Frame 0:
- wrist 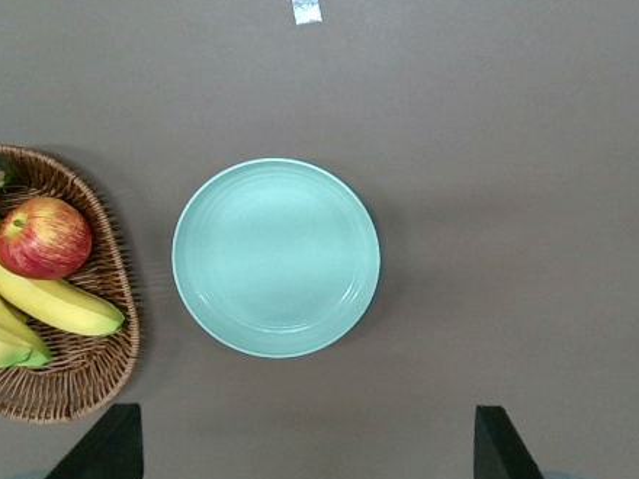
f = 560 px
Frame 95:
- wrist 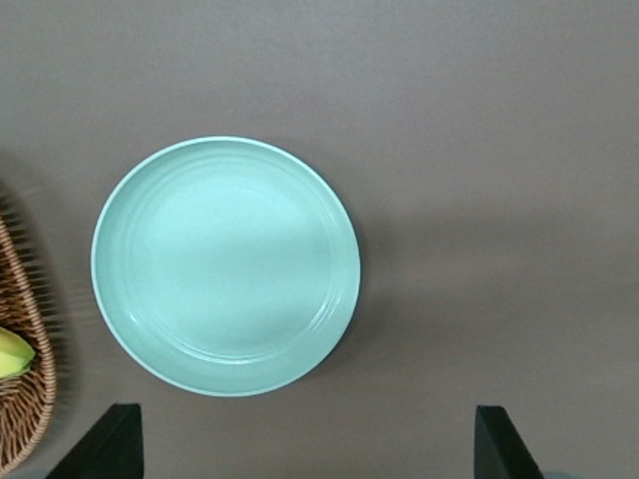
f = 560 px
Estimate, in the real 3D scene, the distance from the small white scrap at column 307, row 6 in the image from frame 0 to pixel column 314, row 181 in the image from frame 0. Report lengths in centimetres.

16.3

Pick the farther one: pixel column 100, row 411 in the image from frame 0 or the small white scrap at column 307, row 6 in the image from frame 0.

pixel column 100, row 411 in the image from frame 0

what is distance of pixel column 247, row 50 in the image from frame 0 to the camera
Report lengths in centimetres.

52.0

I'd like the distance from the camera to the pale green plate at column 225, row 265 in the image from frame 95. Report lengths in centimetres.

44.1

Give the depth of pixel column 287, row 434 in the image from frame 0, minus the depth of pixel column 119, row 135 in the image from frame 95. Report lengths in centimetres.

18.8

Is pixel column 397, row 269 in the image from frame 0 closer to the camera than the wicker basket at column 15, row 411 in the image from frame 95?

nope

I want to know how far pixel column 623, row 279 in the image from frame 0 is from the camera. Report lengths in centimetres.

55.9

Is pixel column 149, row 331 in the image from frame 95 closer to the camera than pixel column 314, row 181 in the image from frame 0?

yep

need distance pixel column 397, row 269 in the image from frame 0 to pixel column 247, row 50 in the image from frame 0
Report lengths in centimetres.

25.7

